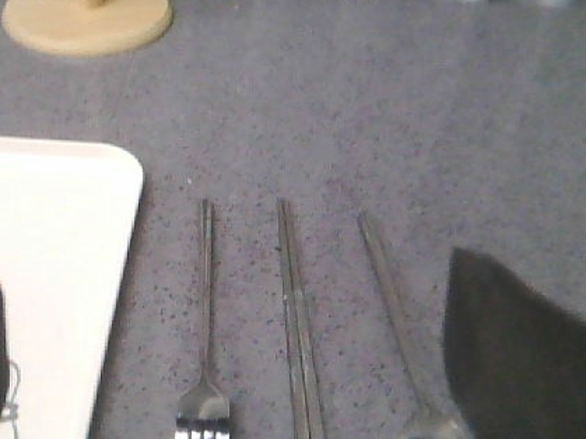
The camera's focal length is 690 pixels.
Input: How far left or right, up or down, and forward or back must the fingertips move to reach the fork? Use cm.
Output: left 1 cm / down 16 cm / forward 15 cm
